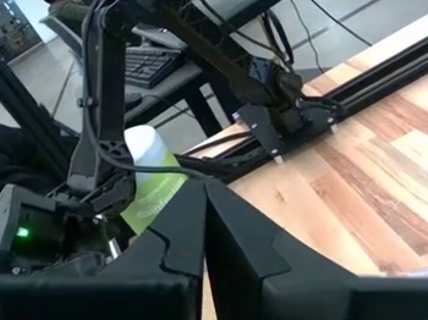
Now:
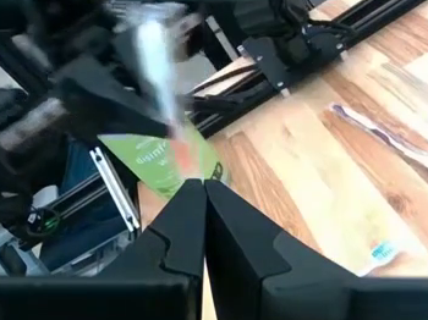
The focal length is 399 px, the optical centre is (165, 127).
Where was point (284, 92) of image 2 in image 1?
[277, 159]
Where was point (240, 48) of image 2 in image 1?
[235, 115]
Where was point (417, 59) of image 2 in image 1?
[402, 136]
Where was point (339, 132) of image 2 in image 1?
[331, 200]
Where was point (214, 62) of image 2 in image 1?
[205, 129]
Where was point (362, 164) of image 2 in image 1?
[354, 232]
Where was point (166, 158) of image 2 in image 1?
hidden
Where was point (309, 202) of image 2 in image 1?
hidden
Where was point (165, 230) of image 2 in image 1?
on the gripper
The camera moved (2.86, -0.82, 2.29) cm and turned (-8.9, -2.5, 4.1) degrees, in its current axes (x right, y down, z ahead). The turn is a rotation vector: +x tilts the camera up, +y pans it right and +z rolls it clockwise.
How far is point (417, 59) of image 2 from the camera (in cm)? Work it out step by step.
Match in image 1: (402, 136)
Lens distortion: small
Without the rotation = (402, 136) rotated by (8.9, 2.5, -4.1) degrees = (427, 55)
Parallax in x = 427 − 417 = 10 px
Pixels from centre = 427 − 165 = 262 px
Depth = (focal length × move right − pixels from centre × move ahead) ÷ parallax = (399 × 2.86 − 262 × 2.29) ÷ 10 = (1141.14 − 599.98) ÷ 10 = 541.16 ÷ 10 = 54.1 cm
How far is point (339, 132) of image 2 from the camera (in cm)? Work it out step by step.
Match in image 1: (331, 200)
Lens distortion: small
Without the rotation = (331, 200) rotated by (8.9, 2.5, -4.1) degrees = (352, 125)
Parallax in x = 352 − 339 = 13 px
Pixels from centre = 352 − 165 = 187 px
Depth = (focal length × move right − pixels from centre × move ahead) ÷ parallax = (399 × 2.86 − 187 × 2.29) ÷ 13 = (1141.14 − 428.23) ÷ 13 = 712.91 ÷ 13 = 54.8 cm
